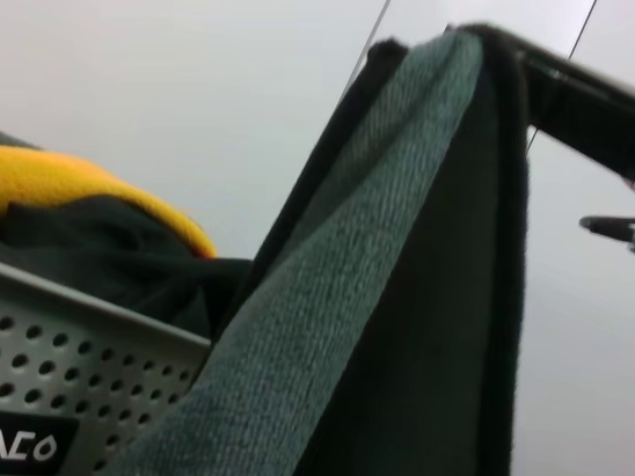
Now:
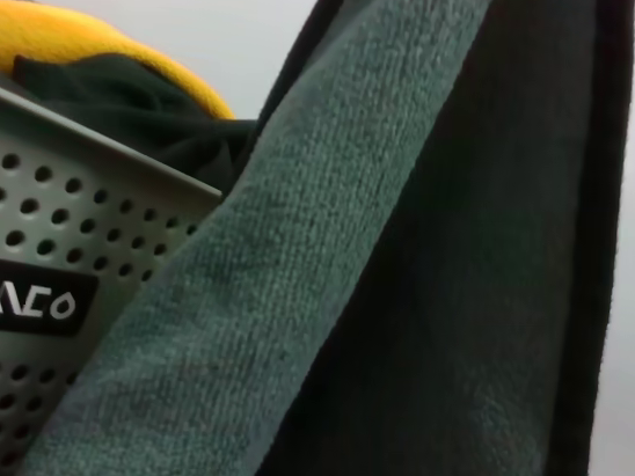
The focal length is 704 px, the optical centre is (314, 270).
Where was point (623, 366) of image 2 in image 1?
[596, 470]
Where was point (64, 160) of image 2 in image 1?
[53, 318]
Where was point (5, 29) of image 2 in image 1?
[0, 175]
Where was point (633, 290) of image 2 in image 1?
[600, 394]
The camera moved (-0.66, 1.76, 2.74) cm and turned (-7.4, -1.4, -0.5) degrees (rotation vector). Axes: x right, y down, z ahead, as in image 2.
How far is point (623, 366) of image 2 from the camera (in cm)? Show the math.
In image 1: (596, 470)
Lens distortion: small
Without the rotation = (596, 470) rotated by (7.4, 1.4, 0.5) degrees = (607, 379)
Parallax in x = 607 - 623 = -16 px
Pixels from centre = 607 - 314 = 293 px
Depth = (focal length * move right - pixels from centre * move ahead) / parallax = (704 * (-0.66) - 293 * 2.74) / (-16) = (-464.64 - 802.82) / (-16) = -1267.46 / (-16) = 79.2 cm
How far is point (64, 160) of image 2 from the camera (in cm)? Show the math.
In image 1: (53, 318)
Lens distortion: small
Without the rotation = (53, 318) rotated by (7.4, 1.4, 0.5) degrees = (72, 225)
Parallax in y = 225 - 160 = 65 px
Pixels from centre = 225 - 270 = -45 px
Depth = (focal length * move down - pixels from centre * move ahead) / parallax = (704 * 1.76 - (-45) * 2.74) / 65 = (1239.04 - (-123.3)) / 65 = 1362.34 / 65 = 21.0 cm
